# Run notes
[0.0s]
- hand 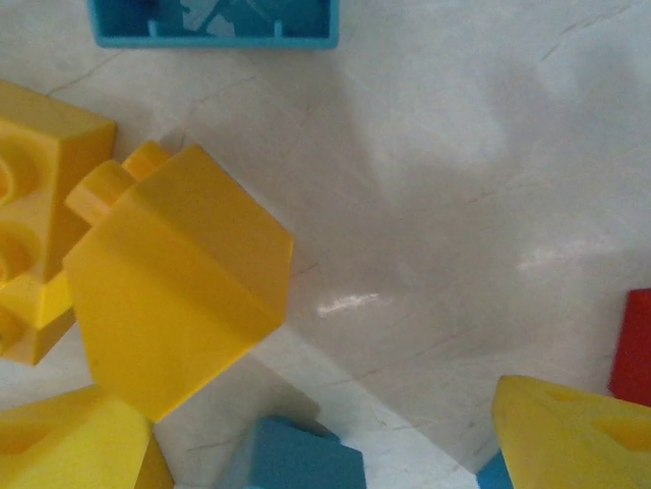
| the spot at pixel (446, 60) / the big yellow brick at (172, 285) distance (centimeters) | 6.2 |
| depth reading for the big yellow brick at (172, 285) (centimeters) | 5.7 |
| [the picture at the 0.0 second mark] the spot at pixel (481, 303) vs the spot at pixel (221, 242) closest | spot at pixel (221, 242) |
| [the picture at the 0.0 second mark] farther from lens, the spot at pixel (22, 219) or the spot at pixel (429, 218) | spot at pixel (429, 218) |
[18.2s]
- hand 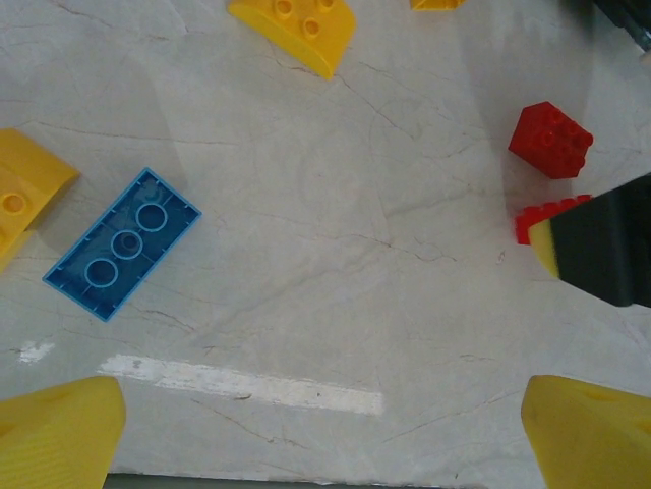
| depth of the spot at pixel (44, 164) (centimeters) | 17.2 |
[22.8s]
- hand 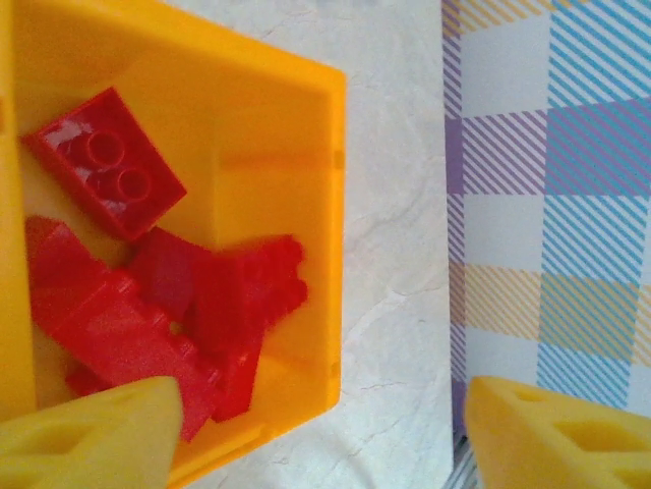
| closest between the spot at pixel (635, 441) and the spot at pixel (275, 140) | spot at pixel (635, 441) |
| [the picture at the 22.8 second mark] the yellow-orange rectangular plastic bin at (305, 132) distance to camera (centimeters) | 15.8 |
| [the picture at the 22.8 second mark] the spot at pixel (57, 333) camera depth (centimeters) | 10.4 |
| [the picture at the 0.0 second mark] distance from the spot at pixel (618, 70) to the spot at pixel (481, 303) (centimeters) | 5.4 |
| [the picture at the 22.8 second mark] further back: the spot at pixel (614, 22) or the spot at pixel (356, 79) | spot at pixel (614, 22) |
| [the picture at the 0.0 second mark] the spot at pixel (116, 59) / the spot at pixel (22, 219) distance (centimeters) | 3.3 |
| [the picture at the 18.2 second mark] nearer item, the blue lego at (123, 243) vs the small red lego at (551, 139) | blue lego |
